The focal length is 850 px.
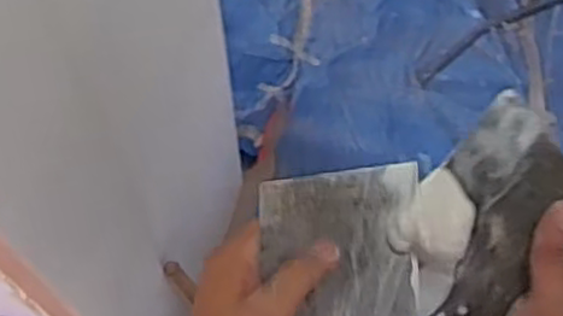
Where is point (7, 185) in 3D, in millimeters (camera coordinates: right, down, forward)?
(-261, 26, 818)

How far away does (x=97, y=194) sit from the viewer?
3.429 feet

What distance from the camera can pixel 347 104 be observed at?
7.847ft

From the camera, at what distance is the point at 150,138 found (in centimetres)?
121.7

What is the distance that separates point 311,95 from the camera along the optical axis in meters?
2.38

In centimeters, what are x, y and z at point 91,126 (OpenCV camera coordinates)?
(-21.9, -3.7, 98.5)

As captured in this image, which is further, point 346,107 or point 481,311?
point 346,107

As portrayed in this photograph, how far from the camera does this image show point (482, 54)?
2473mm

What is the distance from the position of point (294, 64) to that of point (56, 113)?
1578mm

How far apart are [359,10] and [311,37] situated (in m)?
0.17

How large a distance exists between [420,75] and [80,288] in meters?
1.57

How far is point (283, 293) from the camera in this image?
0.48 metres

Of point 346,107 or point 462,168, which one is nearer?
point 462,168

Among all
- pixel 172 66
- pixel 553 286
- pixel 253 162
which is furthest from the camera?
pixel 253 162

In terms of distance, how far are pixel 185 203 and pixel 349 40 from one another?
1147mm

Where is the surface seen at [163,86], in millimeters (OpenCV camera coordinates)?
(-169, -103, 1230)

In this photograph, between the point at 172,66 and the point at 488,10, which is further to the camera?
the point at 488,10

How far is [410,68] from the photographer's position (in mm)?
2437

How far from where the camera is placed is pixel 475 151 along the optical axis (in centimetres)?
51.9

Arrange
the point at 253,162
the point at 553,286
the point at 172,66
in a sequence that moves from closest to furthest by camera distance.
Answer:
the point at 553,286, the point at 172,66, the point at 253,162

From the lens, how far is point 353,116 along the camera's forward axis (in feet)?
7.83

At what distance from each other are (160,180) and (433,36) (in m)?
1.39

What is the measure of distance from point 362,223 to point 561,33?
6.938 ft
